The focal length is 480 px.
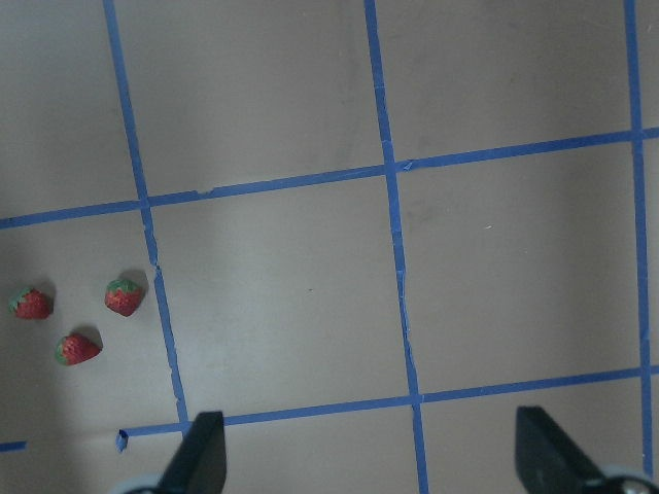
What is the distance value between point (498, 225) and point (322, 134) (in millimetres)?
192

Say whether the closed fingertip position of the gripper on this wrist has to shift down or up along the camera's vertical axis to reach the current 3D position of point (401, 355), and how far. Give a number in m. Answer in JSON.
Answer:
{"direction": "down", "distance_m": 0.051}

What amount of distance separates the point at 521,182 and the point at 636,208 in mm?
115

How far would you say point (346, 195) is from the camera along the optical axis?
0.464 m

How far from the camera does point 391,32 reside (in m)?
0.442

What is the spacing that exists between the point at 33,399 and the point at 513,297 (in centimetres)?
50.8

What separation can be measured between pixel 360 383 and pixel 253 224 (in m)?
0.195

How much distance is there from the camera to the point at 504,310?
47.7 cm

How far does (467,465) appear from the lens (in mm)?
501

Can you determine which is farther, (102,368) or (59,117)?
(102,368)

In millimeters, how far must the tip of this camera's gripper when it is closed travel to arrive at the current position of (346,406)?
352

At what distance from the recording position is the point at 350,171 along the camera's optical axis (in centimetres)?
46.1

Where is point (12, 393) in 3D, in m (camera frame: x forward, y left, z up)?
(0.501, 0.335, -0.153)

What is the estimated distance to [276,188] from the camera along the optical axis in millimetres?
465

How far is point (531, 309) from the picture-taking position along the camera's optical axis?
18.74 inches

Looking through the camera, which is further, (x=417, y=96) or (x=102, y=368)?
(x=102, y=368)

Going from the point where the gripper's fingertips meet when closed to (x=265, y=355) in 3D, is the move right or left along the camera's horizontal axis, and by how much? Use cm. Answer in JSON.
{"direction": "left", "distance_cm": 8.0}

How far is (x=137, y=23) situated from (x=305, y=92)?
0.555 feet

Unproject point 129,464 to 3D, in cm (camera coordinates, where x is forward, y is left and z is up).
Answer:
(50.9, 21.5, -23.1)

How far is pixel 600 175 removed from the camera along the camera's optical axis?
456mm

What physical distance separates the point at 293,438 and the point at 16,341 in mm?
305

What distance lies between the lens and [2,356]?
0.496 meters

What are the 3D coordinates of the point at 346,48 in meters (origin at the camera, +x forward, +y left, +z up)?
(0.445, -0.014, 0.186)

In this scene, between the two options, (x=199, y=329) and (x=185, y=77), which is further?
(x=199, y=329)

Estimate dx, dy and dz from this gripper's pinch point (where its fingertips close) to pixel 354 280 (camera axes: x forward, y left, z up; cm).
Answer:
(31.5, -1.1, 2.6)
